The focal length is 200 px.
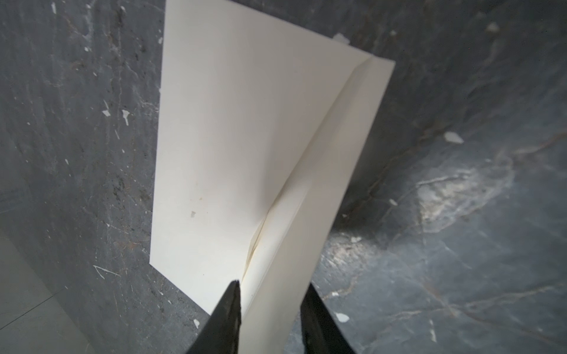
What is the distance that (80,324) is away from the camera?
0.452 m

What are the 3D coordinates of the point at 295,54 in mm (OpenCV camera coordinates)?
(11, -52, 89)

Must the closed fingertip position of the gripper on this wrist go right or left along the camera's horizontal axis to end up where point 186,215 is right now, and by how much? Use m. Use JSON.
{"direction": "left", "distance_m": 0.066}

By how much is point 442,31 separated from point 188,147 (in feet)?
0.442

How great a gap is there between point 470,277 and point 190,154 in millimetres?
161

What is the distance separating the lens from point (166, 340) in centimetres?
25.7

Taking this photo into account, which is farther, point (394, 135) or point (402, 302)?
point (402, 302)

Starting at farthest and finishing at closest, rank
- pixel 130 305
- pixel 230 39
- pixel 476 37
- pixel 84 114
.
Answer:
pixel 130 305, pixel 84 114, pixel 230 39, pixel 476 37

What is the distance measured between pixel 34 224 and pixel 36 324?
344mm

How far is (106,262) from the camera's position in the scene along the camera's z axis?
0.260 m

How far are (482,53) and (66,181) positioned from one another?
0.358 metres

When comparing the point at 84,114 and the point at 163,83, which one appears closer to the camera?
the point at 163,83

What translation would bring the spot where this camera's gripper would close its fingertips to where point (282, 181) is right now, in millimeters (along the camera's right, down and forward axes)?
(7, -48, 18)

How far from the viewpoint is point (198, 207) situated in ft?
0.484

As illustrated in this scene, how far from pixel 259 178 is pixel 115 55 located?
0.129 m

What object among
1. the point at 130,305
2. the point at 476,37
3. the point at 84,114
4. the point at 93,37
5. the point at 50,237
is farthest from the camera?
the point at 50,237

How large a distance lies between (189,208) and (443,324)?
0.540 feet

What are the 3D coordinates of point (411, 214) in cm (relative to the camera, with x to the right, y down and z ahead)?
(6.4, 1.6, 9.0)

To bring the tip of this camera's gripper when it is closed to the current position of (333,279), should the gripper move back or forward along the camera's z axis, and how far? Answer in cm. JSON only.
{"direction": "forward", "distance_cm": 2.4}

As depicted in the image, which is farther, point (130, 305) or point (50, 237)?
point (50, 237)

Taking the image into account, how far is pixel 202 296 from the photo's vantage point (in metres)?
0.184

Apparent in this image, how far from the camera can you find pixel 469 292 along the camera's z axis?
0.293 feet

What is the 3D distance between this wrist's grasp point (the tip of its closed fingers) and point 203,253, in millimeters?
87

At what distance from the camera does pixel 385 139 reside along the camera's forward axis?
0.085m

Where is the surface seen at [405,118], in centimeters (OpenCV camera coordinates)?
(5.4, -2.2, 8.0)

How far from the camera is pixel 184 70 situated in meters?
0.116

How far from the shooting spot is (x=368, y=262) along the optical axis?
0.106 m
